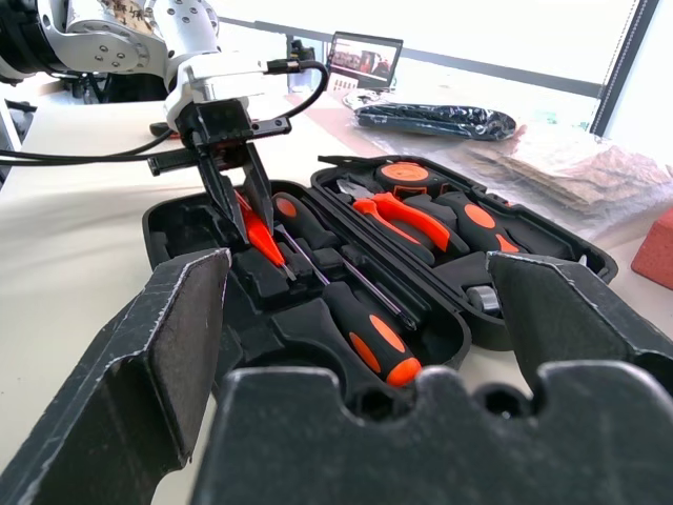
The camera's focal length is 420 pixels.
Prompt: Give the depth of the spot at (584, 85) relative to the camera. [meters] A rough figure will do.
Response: 0.90

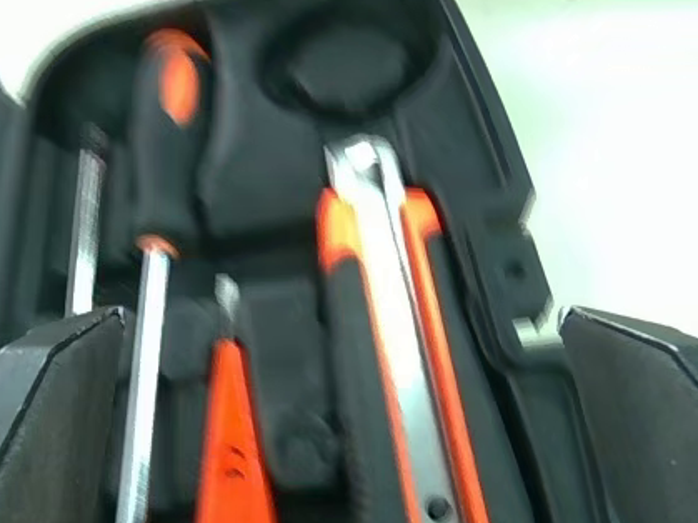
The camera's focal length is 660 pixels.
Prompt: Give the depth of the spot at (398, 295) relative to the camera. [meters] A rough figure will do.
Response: 0.16

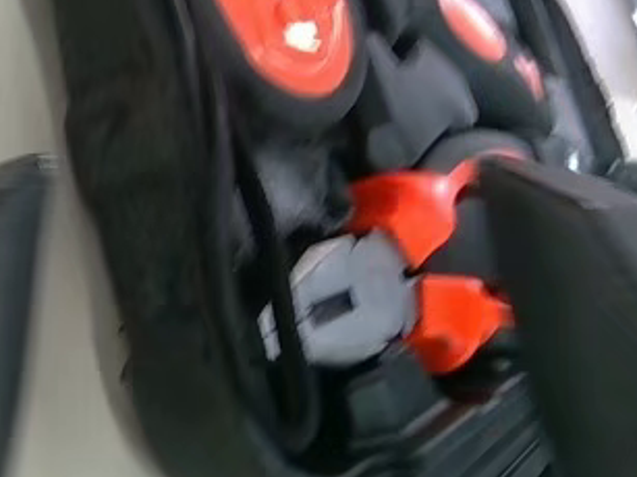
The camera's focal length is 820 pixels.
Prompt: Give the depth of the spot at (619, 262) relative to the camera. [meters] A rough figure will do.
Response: 0.08

